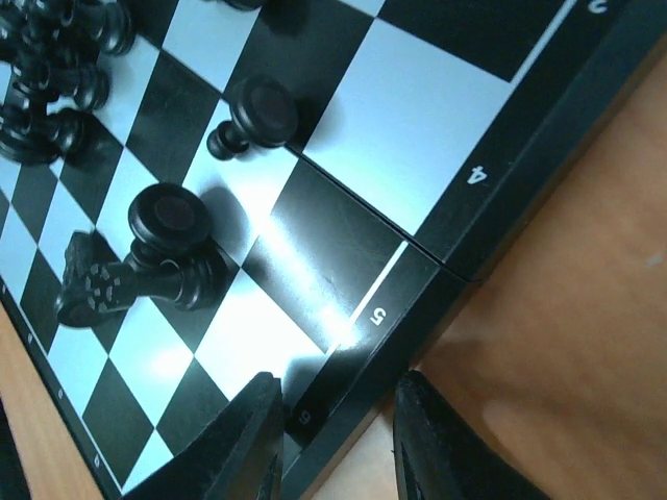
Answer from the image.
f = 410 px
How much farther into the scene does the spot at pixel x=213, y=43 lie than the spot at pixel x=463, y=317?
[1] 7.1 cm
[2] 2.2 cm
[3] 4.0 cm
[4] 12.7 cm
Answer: 2
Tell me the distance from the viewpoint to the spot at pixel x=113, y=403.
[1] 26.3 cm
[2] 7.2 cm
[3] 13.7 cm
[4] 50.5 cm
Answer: 3
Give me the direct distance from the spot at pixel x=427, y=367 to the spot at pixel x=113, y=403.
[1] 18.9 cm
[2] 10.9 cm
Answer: 2
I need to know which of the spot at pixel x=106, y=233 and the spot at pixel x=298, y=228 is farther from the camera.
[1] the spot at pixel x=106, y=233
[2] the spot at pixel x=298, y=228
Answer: 1
